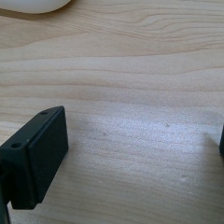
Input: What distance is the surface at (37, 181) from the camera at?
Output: about 7 cm
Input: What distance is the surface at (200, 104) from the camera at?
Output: about 11 cm
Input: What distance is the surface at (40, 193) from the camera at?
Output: about 7 cm
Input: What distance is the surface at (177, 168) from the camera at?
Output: about 9 cm
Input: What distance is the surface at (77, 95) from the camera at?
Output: about 12 cm
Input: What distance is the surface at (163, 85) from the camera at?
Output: about 12 cm
